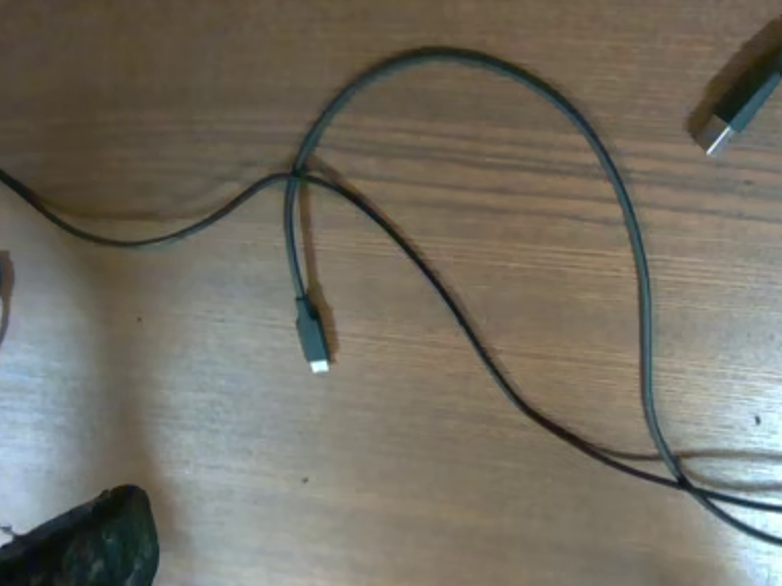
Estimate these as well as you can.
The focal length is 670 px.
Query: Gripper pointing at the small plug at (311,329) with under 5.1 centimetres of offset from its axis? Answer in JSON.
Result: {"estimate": false}
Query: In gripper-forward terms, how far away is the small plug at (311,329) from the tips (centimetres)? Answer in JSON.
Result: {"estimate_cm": 21.3}
